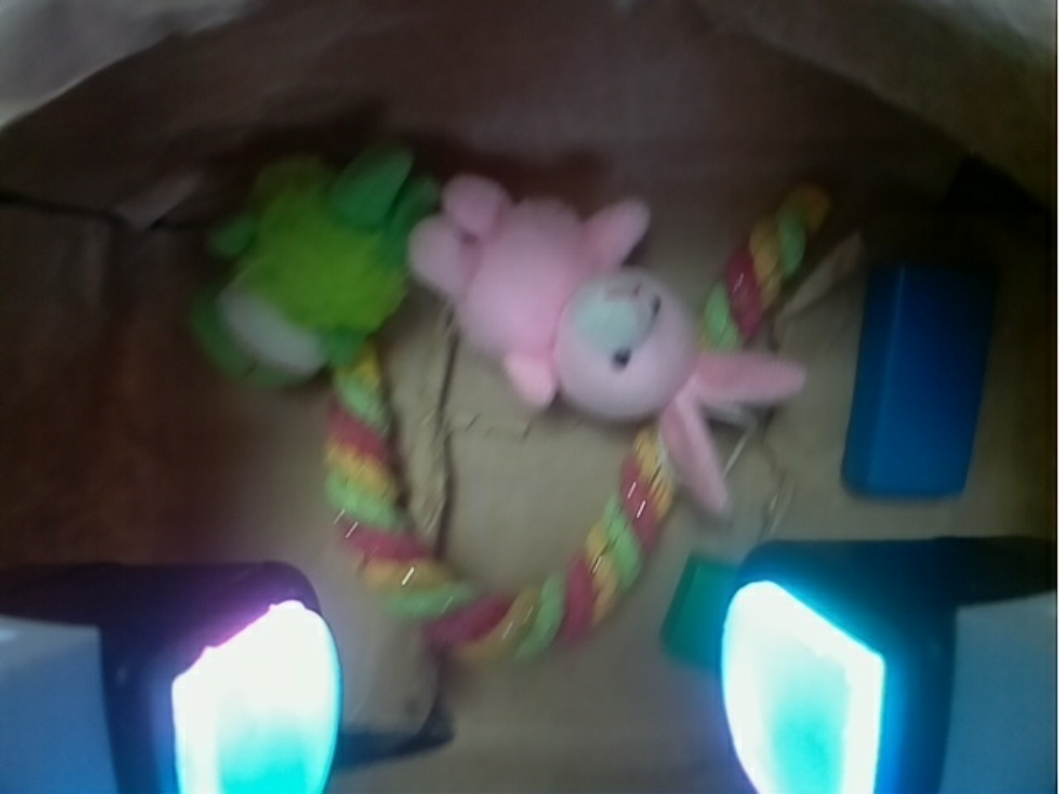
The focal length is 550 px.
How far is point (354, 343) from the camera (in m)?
0.168
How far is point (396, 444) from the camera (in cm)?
18.9
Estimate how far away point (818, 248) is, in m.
0.164
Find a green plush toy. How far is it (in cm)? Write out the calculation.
Pixel: (318, 243)
Opposite edges: (248, 206), (385, 319)
Size in the image = sqrt((385 - 248)^2 + (319 - 206)^2) = 178 px
Actual size ≈ 4.8 cm
Distance from the camera = focal length * actual size / size in the image = 550 * 4.8 / 178 = 14.8 cm
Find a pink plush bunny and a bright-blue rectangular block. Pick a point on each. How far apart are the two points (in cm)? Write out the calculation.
Pink plush bunny: at (583, 330), depth ≈ 14.2 cm
Bright-blue rectangular block: at (929, 315), depth ≈ 15.0 cm
Difference across the image ≈ 10.3 cm
Depth difference = 15.0 - 14.2 = 0.8 cm
Total distance = sqrt(difference across the image^2 + depth difference^2) = sqrt(10.3^2 + 0.8^2) = 10.3 cm
